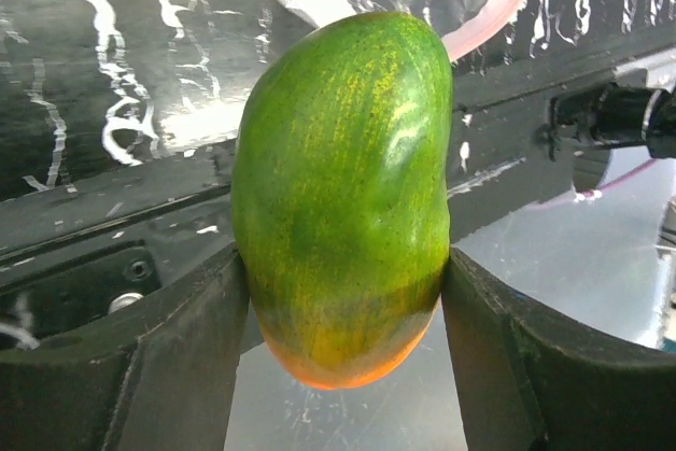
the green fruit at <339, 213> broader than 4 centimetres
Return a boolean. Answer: true
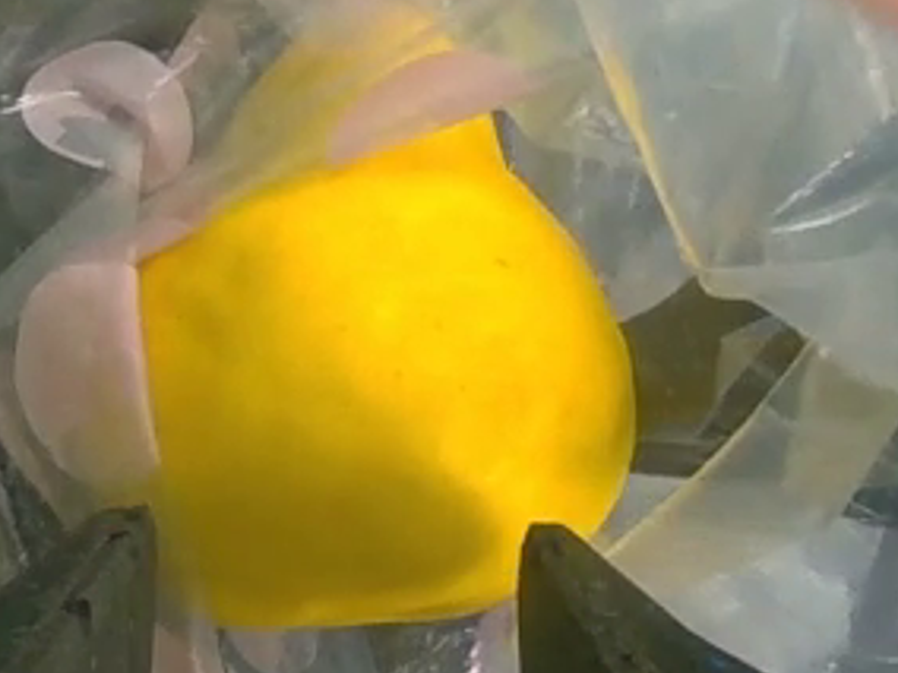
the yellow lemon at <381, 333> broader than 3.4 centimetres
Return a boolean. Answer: true
